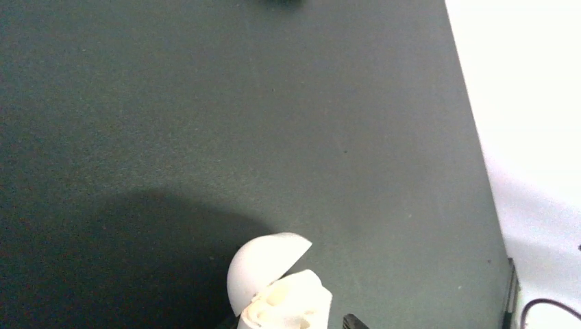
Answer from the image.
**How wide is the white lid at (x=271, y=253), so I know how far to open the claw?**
1.8 centimetres.

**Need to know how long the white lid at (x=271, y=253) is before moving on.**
3.3 centimetres.

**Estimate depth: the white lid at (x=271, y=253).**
11.0 centimetres.

